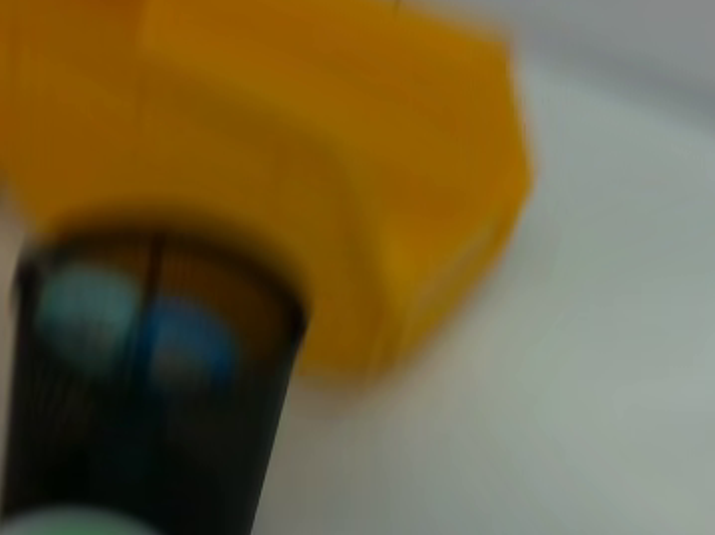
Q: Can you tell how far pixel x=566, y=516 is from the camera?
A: approximately 0.428m
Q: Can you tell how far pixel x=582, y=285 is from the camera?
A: approximately 0.554m
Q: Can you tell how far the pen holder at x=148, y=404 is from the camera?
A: approximately 0.313m
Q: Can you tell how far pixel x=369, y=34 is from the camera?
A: approximately 0.537m
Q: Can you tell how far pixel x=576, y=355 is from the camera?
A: approximately 0.508m
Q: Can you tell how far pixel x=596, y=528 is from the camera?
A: approximately 0.427m
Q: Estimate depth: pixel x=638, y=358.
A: approximately 0.516m
